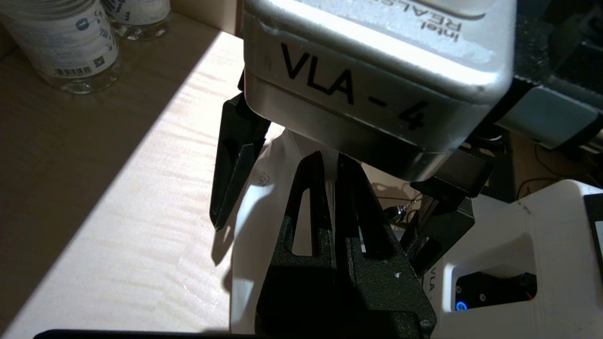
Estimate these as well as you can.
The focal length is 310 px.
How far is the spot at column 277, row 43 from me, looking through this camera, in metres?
0.067 metres, roughly.
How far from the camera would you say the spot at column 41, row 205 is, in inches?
9.0 inches, roughly.
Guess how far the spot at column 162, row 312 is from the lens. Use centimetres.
Roughly 21.6 centimetres.
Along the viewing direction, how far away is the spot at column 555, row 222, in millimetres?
About 257 millimetres.
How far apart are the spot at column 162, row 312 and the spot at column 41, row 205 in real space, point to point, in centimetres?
They're about 12.4 centimetres apart.
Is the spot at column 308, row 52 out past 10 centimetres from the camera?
Nope
